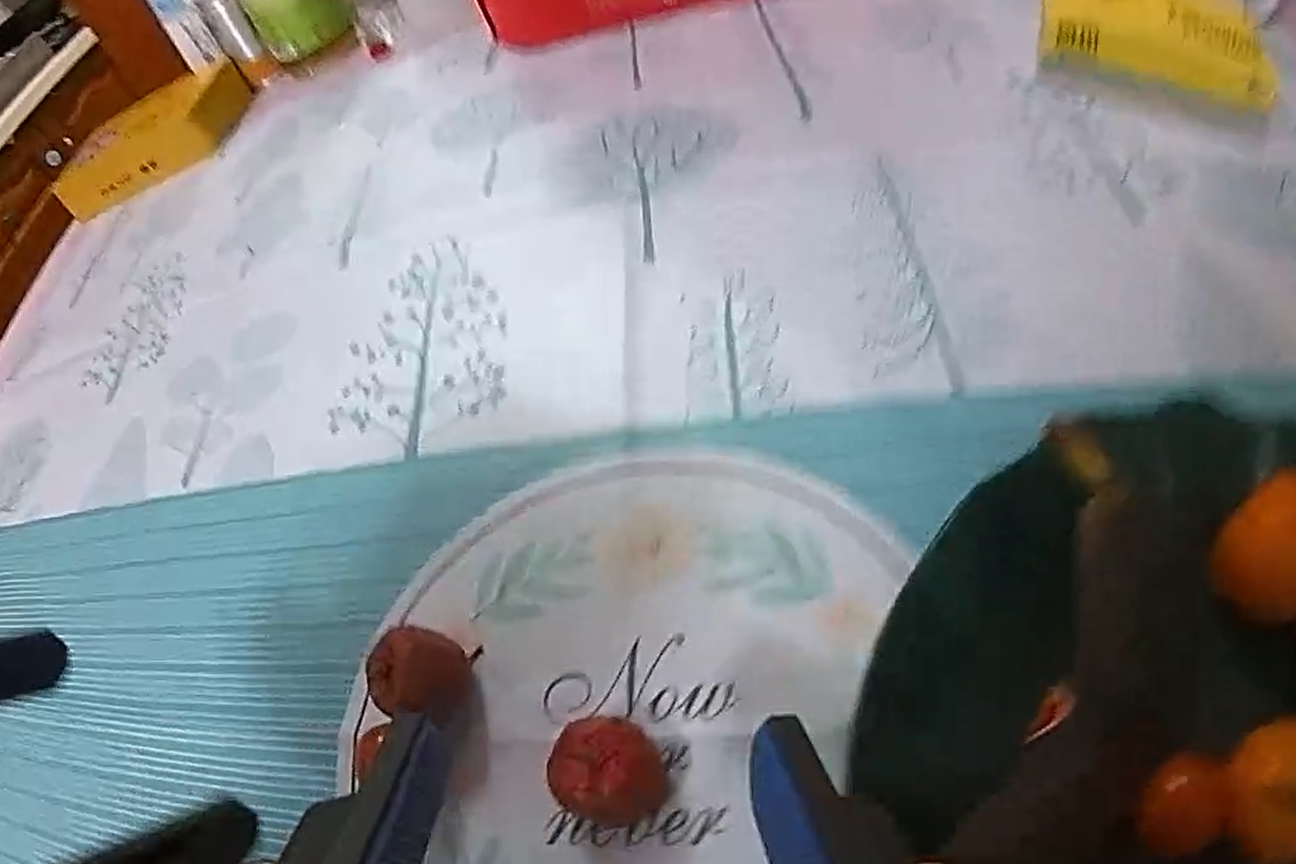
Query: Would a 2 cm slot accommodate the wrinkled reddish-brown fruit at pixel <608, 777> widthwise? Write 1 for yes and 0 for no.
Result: 0
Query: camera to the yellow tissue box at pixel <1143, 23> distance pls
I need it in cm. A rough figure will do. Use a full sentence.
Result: The distance between the lens and the yellow tissue box at pixel <1143, 23> is 24 cm.
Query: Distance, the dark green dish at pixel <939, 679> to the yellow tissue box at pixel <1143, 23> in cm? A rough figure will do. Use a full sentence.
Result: Going straight from the dark green dish at pixel <939, 679> to the yellow tissue box at pixel <1143, 23> covers 34 cm.
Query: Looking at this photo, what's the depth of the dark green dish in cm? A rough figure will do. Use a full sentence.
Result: The camera is separated from the dark green dish by 18 cm.
